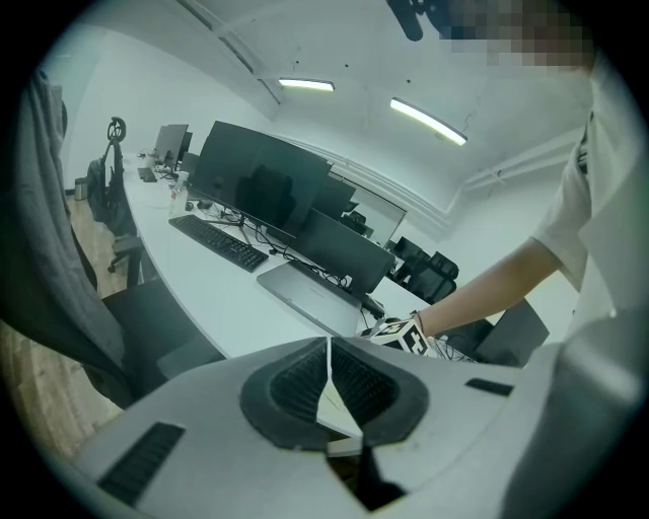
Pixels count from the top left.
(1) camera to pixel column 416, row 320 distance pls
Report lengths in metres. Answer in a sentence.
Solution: The distance from the camera to pixel column 416, row 320 comes out to 0.285 m.
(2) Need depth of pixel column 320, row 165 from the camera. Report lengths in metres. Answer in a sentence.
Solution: From the viewpoint of this photo, pixel column 320, row 165 is 0.563 m away.
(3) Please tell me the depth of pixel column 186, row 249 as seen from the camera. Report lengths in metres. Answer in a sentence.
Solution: Pixel column 186, row 249 has a depth from the camera of 0.408 m.
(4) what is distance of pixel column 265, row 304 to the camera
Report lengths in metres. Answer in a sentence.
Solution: The depth of pixel column 265, row 304 is 0.406 m.
